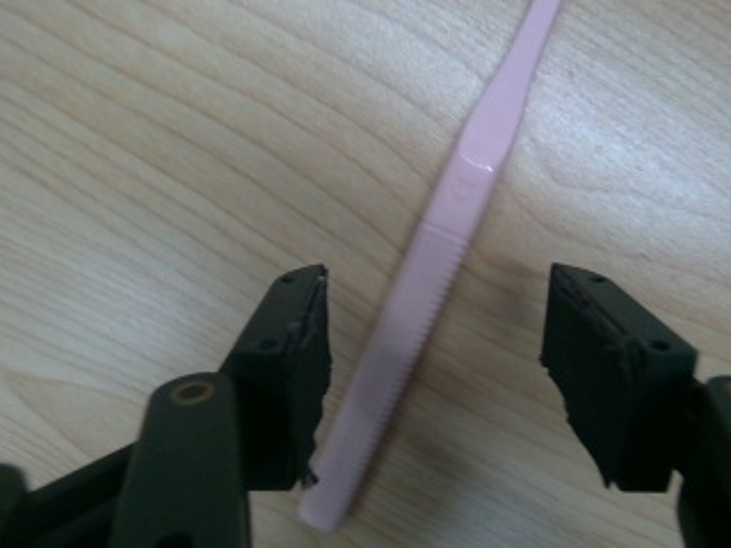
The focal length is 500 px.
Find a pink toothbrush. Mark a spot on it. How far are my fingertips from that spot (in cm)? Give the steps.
Where the fingertips would meet: pixel (433, 302), depth ≈ 11.2 cm
Pink toothbrush: pixel (464, 188), depth ≈ 12.0 cm
Forward = object depth − fingertip depth = 12.0 − 11.2 = 0.8 cm
Right of the fingertips ≈ 0.8 cm
Down from the fingertips ≈ -2.7 cm
Total distance = √(forward² + right² + down²) = √(0.8² + 0.8² + (-2.7)²) = 2.9 cm
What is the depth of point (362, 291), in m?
0.13
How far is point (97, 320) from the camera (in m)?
0.14
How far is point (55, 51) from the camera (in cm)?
12.7
